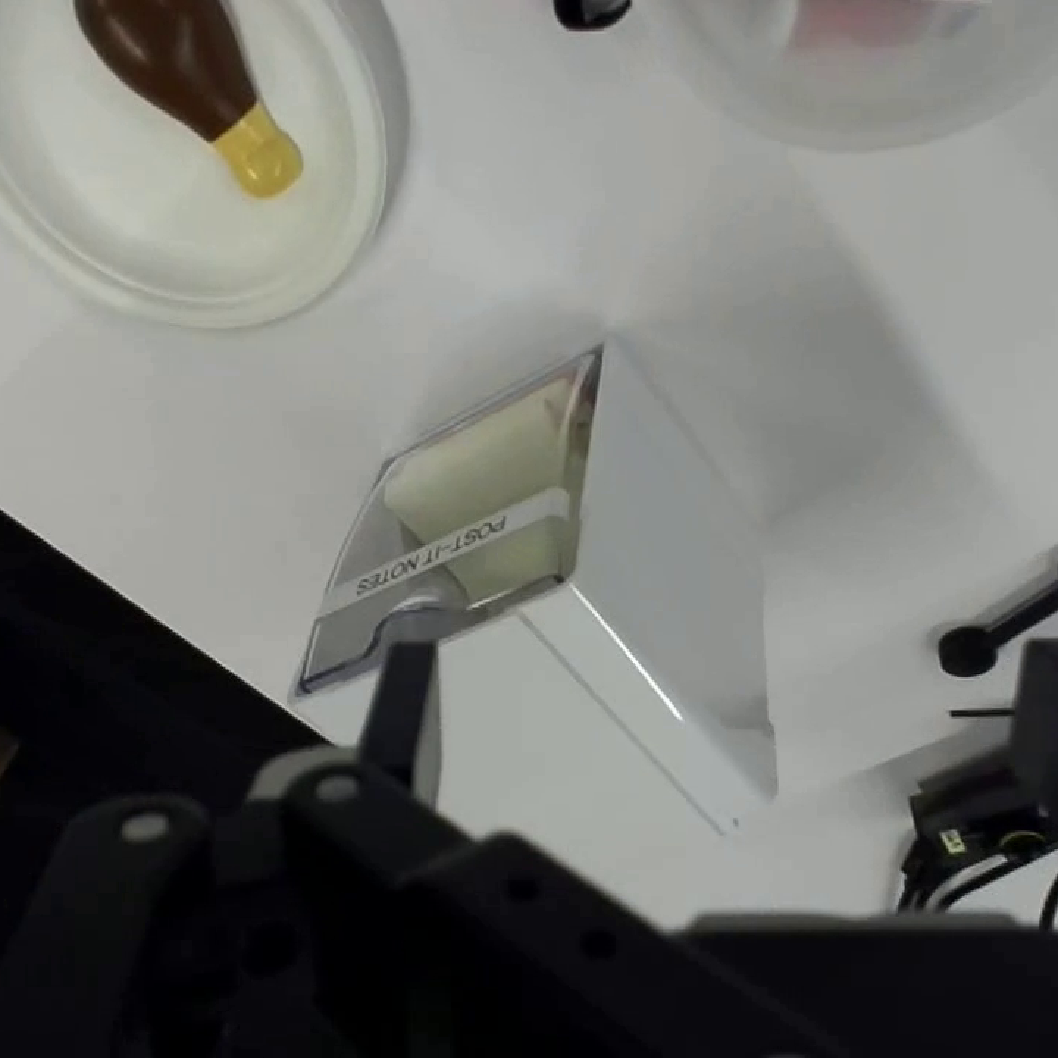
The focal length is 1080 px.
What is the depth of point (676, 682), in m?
0.34
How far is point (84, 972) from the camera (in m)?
0.09
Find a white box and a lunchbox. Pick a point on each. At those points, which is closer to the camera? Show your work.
White box: at (594, 647), depth ≈ 31.7 cm
Lunchbox: at (861, 90), depth ≈ 27.5 cm
Depths: 27.5 < 31.7
Closer to the camera: lunchbox
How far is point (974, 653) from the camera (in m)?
0.47
